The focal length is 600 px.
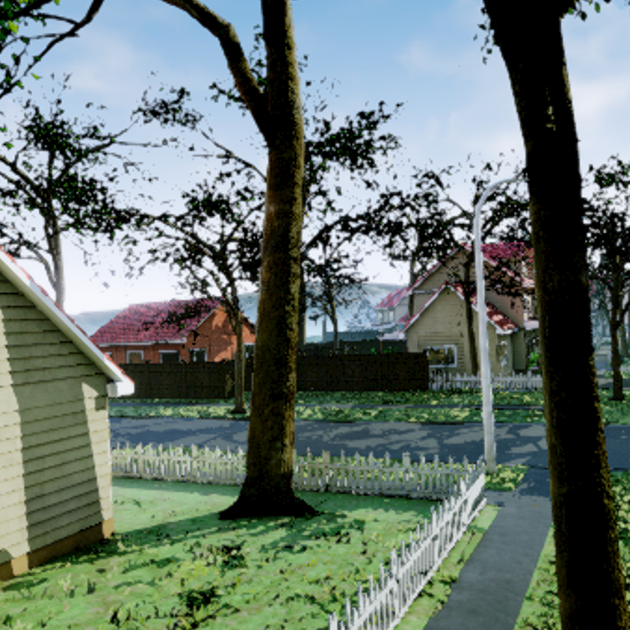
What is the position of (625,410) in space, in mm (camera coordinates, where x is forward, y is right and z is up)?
(24913, 13666, -4233)

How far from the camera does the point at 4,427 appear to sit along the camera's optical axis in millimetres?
11943

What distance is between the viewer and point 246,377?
39980 mm

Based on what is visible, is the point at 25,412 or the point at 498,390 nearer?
the point at 25,412

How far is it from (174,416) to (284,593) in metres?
24.4

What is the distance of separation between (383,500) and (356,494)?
91 cm

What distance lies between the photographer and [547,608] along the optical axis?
8.99 metres

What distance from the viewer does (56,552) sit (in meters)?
12.8

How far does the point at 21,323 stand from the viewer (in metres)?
12.4

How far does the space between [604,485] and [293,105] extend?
11.6m

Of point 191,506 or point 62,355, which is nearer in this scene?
point 62,355

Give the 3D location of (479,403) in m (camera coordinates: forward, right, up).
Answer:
(29.58, 8.48, -4.51)

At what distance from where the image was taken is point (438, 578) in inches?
407

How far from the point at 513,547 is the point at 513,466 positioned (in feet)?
21.0

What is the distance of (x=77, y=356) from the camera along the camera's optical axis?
44.1 ft

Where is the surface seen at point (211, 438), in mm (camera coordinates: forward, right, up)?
(26076, -4245, -5291)

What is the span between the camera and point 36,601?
10761mm

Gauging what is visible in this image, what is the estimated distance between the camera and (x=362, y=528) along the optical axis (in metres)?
13.1

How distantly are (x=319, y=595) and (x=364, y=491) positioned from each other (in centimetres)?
589

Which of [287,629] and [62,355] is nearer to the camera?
[287,629]

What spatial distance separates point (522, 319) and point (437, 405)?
13980 mm

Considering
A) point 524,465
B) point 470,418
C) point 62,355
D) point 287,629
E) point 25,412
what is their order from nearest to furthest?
1. point 287,629
2. point 25,412
3. point 62,355
4. point 524,465
5. point 470,418

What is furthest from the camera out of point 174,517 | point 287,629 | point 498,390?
point 498,390
